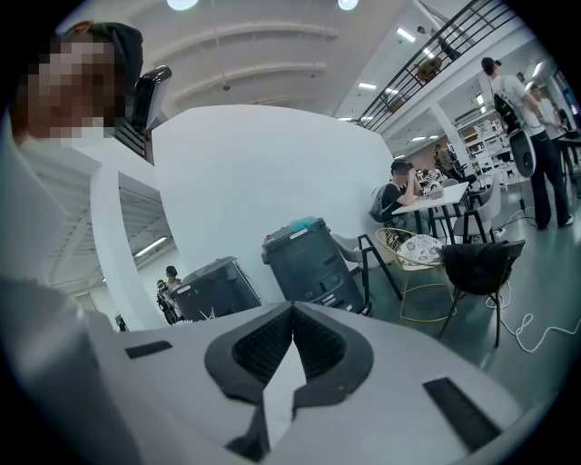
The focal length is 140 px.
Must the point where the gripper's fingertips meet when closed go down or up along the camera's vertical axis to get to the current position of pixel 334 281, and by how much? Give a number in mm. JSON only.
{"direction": "down", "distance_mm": 334}

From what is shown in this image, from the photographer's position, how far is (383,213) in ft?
5.279

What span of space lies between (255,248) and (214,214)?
26.04 inches

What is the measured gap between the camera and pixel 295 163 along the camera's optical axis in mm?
1776

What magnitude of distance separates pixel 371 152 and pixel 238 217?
2.512 meters

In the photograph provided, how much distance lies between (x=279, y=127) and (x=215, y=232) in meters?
1.770

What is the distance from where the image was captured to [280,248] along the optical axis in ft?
3.225

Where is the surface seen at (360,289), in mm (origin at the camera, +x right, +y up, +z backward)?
(786, -653, -1428)

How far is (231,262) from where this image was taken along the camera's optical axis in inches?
44.92

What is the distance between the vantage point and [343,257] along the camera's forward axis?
3.950 ft

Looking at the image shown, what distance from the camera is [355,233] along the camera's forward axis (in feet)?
6.166

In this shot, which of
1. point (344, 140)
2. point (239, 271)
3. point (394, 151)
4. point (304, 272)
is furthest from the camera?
point (394, 151)

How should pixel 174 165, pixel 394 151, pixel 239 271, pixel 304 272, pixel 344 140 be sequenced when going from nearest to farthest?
pixel 304 272, pixel 239 271, pixel 174 165, pixel 344 140, pixel 394 151

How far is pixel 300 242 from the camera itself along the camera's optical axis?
976 mm

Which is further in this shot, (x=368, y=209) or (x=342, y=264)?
(x=368, y=209)

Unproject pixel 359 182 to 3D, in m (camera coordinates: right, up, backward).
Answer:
(1.054, 0.798, -1.961)

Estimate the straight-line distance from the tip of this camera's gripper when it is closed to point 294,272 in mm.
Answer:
920

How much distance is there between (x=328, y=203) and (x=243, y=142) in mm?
1472

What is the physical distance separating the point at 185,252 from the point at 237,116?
2118 millimetres

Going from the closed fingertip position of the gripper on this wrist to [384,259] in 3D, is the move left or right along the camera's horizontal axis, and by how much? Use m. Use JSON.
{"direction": "right", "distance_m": 0.821}

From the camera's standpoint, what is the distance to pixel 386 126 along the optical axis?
3216mm

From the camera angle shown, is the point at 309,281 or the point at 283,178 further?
the point at 283,178

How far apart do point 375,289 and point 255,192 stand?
6.014ft

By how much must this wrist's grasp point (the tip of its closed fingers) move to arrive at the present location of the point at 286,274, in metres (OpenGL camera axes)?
(-0.041, -0.265, -0.908)

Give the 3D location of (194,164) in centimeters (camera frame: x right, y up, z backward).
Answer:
(-133.2, 92.4, -152.0)

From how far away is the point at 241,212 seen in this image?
1.618 m

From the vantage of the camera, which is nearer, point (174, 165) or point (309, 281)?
point (309, 281)
